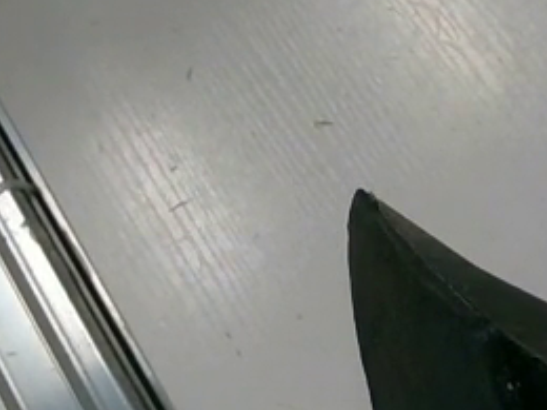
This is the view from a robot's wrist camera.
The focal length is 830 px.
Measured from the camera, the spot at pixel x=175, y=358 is 327 millimetres away.
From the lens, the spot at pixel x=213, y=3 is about 334 millimetres away.
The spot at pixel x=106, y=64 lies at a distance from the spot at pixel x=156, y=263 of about 87 millimetres.
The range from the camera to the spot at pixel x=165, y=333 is 329 millimetres.
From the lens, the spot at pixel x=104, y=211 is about 338 millimetres away.
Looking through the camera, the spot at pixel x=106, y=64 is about 342 millimetres away.
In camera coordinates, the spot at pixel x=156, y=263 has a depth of 332 millimetres.
